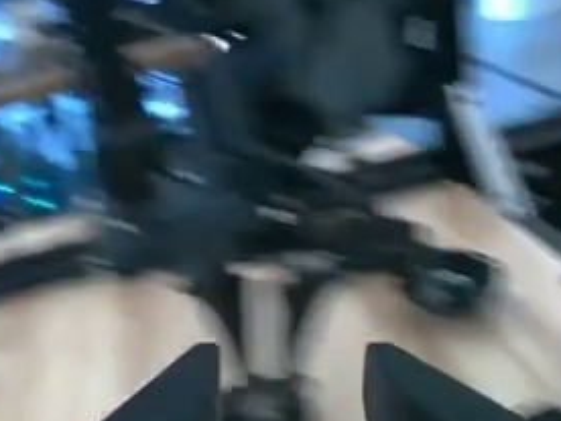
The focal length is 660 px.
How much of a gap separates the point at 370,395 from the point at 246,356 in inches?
11.68

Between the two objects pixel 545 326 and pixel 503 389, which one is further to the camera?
pixel 545 326

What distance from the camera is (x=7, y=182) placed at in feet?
6.804

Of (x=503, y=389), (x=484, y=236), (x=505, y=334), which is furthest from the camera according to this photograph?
(x=484, y=236)

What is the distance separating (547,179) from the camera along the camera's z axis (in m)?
0.798

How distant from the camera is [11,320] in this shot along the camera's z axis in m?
0.662

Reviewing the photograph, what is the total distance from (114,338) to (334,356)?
0.692ft

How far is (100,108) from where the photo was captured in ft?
2.060

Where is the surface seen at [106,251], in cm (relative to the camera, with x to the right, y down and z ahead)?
(-19.9, 4.7, 73.6)

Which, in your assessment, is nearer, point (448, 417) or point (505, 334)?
point (448, 417)

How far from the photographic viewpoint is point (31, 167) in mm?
2246

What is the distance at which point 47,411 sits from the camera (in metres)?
0.516

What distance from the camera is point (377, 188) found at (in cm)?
76.7

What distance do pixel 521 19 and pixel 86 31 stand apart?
169.41 inches

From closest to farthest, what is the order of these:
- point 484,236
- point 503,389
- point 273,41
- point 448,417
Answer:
point 448,417 → point 273,41 → point 503,389 → point 484,236

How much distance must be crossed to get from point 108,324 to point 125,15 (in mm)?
286

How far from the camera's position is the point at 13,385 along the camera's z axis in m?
0.557

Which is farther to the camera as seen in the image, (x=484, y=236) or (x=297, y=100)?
(x=484, y=236)

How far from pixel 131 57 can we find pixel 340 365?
336 mm

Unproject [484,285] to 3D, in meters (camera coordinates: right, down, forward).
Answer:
(0.163, 0.061, 0.540)

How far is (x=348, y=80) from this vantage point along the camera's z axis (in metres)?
0.329

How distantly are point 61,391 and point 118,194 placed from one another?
0.734 feet

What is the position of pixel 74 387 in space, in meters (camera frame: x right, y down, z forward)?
(-0.177, 0.151, 0.542)
